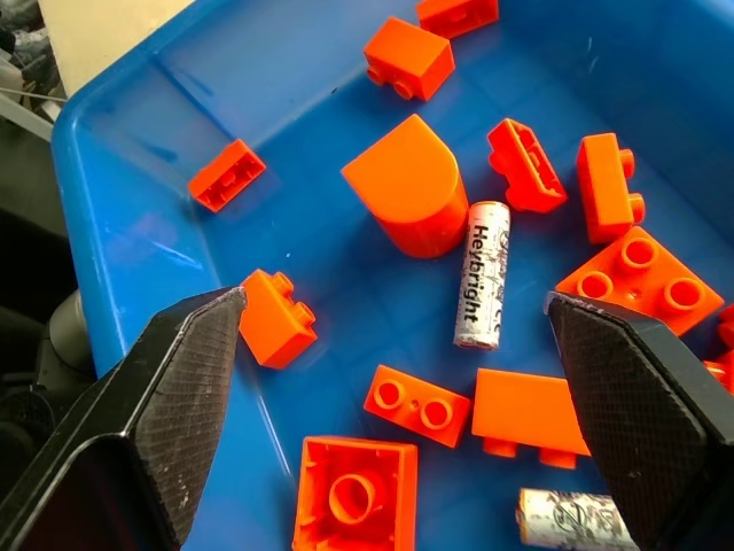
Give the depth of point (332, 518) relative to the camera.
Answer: roughly 13.0 cm
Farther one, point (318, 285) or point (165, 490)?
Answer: point (318, 285)
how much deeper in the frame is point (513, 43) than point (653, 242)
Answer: roughly 5.4 cm
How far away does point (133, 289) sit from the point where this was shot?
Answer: roughly 14.8 cm
